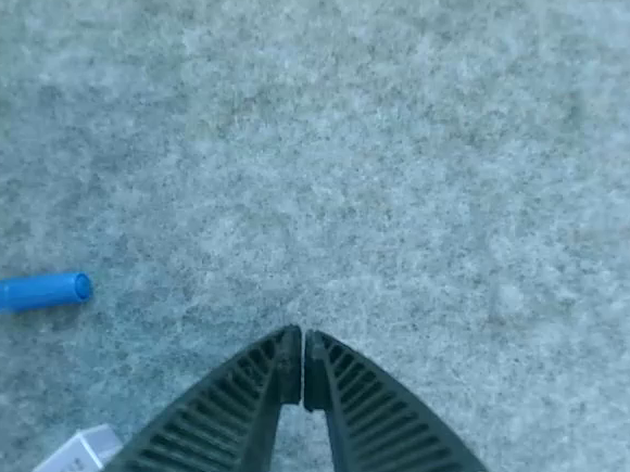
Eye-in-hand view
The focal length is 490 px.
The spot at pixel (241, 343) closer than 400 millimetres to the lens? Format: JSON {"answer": true}
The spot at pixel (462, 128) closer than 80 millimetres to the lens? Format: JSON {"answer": false}
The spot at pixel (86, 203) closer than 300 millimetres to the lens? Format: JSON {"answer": true}
